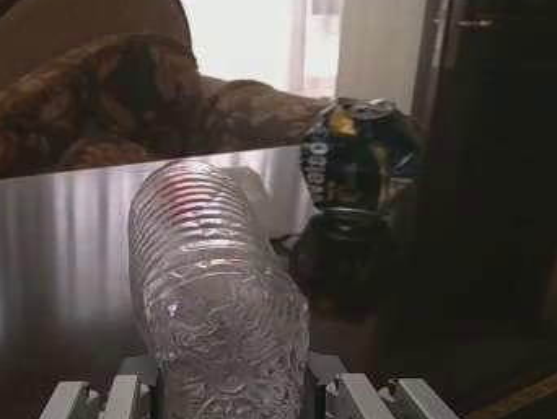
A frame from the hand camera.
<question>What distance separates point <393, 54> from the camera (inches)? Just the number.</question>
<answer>96.7</answer>
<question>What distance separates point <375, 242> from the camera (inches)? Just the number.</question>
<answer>21.7</answer>
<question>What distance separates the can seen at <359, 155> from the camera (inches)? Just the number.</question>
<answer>22.1</answer>
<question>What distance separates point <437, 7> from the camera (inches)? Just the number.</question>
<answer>89.2</answer>
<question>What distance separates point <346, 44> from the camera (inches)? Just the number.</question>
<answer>103.7</answer>
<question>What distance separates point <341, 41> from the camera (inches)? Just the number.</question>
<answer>104.6</answer>
